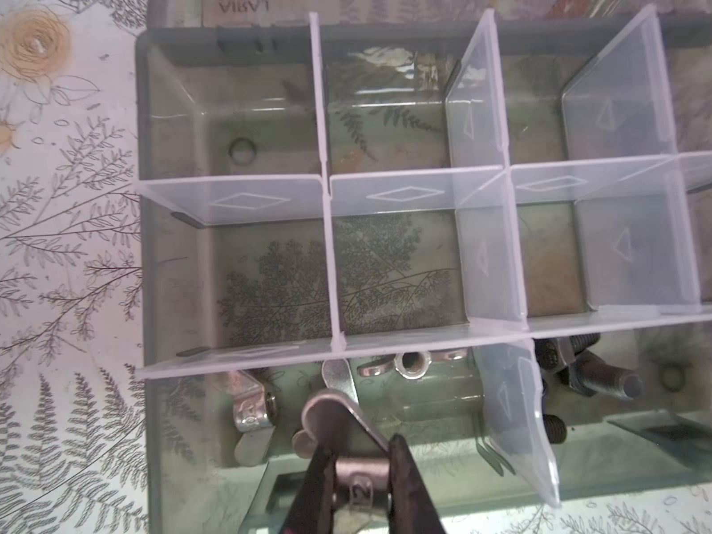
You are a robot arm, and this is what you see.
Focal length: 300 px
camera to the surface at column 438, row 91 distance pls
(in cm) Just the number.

17.8

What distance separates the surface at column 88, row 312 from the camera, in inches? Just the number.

6.5

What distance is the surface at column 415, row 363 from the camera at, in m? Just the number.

0.158

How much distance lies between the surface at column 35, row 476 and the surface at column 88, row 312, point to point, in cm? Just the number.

8.2

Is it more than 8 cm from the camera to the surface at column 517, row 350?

yes

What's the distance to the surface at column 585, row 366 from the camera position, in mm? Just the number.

151

